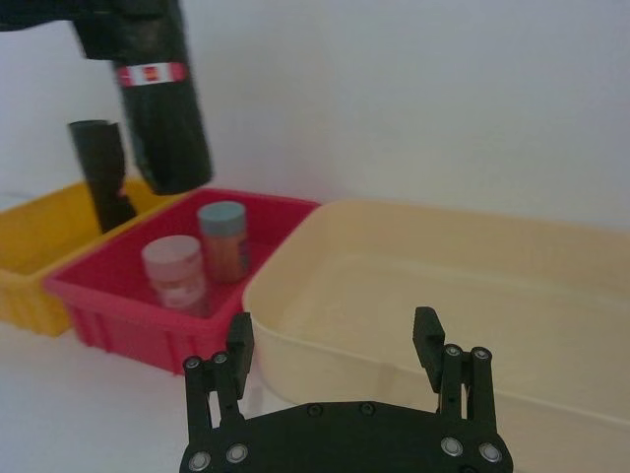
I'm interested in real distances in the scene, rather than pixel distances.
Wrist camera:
| Distance (the spot at pixel (24, 302), the spot at pixel (460, 146)) | 45 cm |
| Distance (the spot at pixel (291, 134), the spot at pixel (129, 277)) | 24 cm |
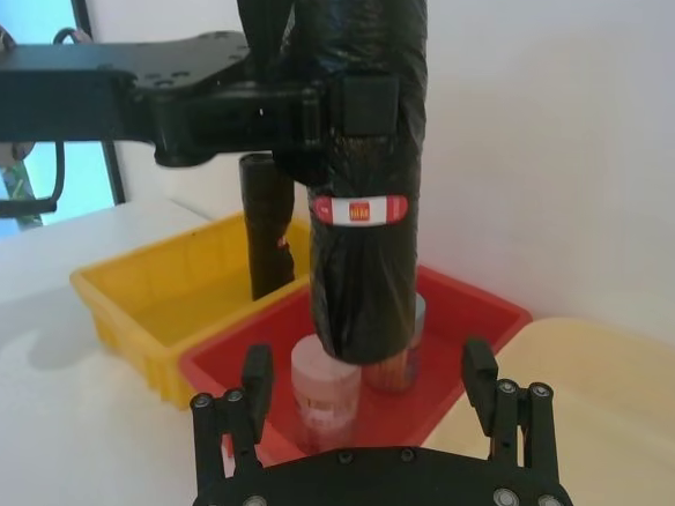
| Distance (the spot at pixel (576, 409), the spot at pixel (17, 283)) | 62 cm |
| Distance (the spot at pixel (250, 240), the spot at pixel (586, 124)) | 32 cm |
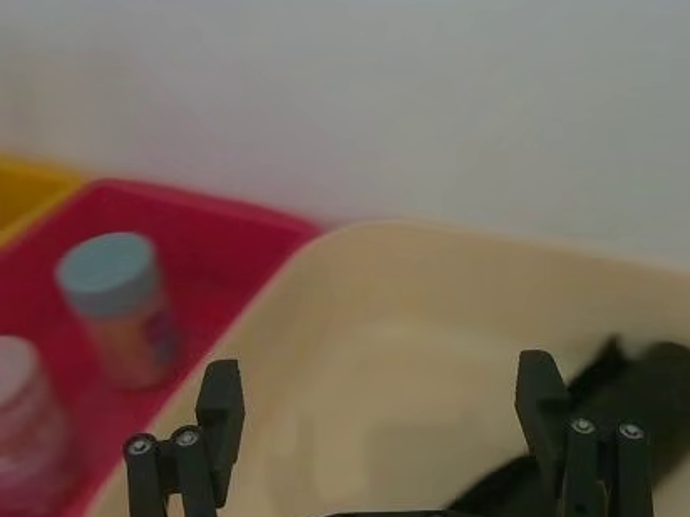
| Distance (the spot at pixel (290, 109), the spot at pixel (354, 459)) | 19 cm |
| Distance (the spot at pixel (148, 206), the spot at pixel (149, 19)) | 12 cm |
